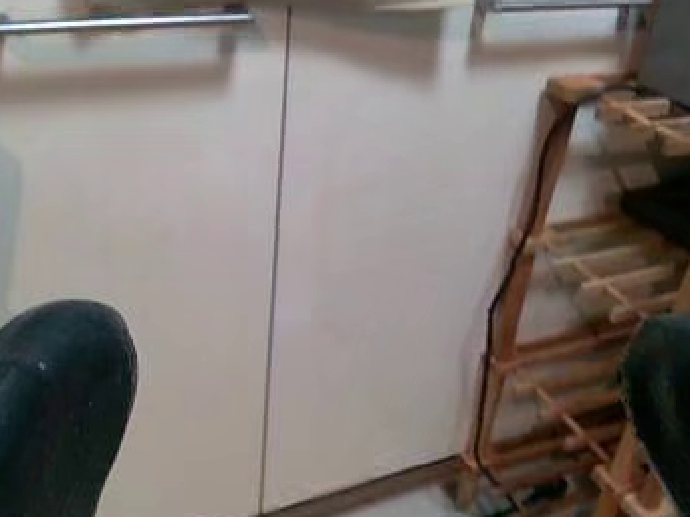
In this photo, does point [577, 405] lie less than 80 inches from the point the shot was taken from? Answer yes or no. yes
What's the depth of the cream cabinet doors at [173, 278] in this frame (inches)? 29.1 inches
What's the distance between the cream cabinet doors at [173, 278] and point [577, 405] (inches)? 20.6 inches
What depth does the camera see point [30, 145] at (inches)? 24.0 inches
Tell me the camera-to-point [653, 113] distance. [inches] 31.9 inches
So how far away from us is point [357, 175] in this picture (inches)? 30.9 inches
